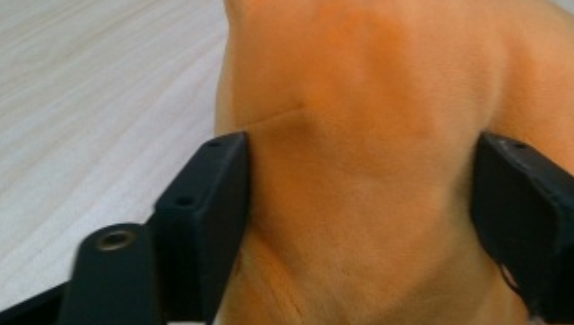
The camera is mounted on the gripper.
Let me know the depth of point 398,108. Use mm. 89
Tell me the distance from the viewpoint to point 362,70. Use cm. 9.7
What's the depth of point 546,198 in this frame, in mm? 66
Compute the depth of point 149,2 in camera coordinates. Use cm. 22.2
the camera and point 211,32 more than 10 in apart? no
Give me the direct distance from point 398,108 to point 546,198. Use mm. 35
